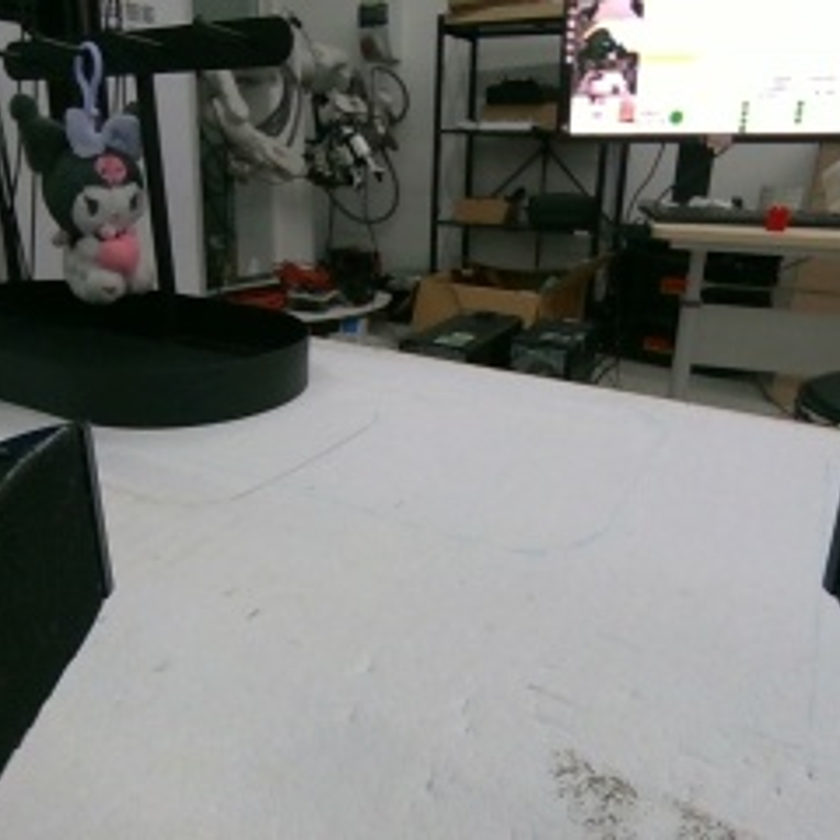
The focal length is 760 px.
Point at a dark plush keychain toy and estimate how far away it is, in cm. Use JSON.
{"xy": [82, 152], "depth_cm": 46.3}
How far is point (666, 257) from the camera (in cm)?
264.3
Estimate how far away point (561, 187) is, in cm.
314.8
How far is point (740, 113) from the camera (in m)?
1.531
